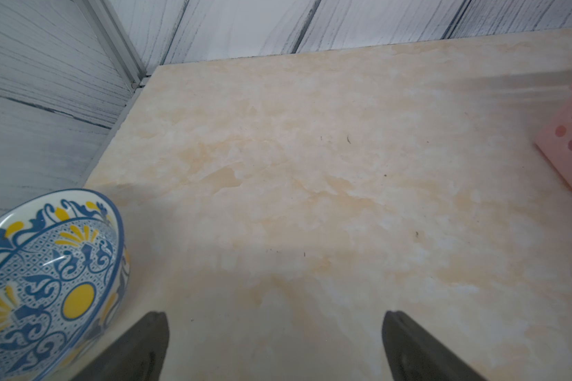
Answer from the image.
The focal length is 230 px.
**Question:** How far ahead of the fingertips, along the gripper's axis, is the blue patterned bowl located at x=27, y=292 (centimeters)?
**Answer:** That'd be 5.2 cm.

**Question:** Does the blue patterned bowl lie left or right of the jaws?
**Answer:** Pretty sure it's left.

